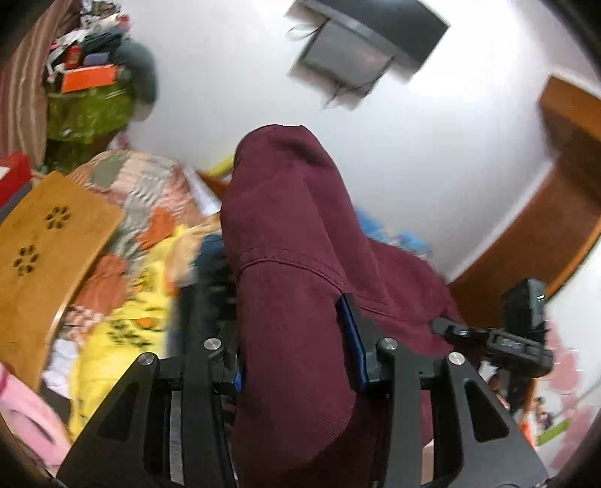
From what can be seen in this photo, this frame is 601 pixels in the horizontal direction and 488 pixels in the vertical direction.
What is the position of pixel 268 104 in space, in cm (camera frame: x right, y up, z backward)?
(-17.3, 74.0, -108.5)

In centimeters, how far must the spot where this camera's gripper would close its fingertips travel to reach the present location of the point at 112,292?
44.4

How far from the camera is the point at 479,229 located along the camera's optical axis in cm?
173.5

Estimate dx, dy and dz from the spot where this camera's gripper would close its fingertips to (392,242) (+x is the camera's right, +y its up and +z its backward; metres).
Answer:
(0.305, 0.033, -0.595)

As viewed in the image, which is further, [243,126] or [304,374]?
[243,126]

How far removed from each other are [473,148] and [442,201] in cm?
49.7

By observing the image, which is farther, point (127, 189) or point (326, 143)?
point (326, 143)

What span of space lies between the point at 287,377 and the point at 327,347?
2.0cm

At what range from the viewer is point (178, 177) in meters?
0.666

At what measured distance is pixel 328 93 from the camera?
41.37 inches

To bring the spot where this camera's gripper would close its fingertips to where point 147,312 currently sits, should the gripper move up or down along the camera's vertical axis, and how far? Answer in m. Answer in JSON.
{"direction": "down", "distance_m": 0.079}

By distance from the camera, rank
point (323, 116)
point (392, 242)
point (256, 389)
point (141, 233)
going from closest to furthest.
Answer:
point (256, 389) < point (141, 233) < point (392, 242) < point (323, 116)

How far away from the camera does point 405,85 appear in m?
0.985

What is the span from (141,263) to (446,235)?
2.127 metres

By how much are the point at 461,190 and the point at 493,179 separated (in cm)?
37.1

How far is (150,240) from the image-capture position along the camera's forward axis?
528 mm

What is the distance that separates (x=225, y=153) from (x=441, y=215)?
165.4cm

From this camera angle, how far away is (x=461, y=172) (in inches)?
53.07

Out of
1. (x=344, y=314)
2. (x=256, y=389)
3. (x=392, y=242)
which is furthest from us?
(x=392, y=242)

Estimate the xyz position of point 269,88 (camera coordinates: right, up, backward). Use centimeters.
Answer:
(-16.5, 81.0, -102.1)

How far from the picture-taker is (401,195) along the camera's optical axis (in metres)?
1.498

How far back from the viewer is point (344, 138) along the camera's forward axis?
4.042 feet

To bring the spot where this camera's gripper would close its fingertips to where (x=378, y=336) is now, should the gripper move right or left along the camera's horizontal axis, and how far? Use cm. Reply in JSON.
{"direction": "right", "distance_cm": 3.1}

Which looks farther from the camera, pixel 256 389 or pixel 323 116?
pixel 323 116

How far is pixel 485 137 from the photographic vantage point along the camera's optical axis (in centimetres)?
114.2

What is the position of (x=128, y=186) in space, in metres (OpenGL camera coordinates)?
(-0.549, 0.179, -0.572)

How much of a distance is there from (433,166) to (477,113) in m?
0.547
